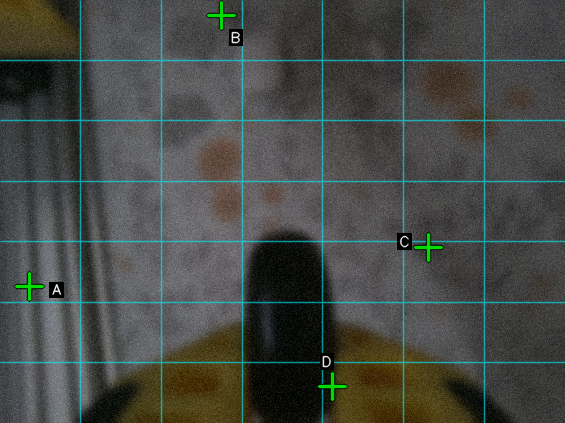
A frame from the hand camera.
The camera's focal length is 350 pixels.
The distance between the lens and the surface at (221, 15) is 13.4 inches.
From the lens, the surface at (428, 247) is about 9.5 inches away.
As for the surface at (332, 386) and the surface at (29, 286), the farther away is the surface at (29, 286).
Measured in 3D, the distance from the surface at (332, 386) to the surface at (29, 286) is 13.2 inches.
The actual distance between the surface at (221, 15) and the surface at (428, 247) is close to 11.5 inches.
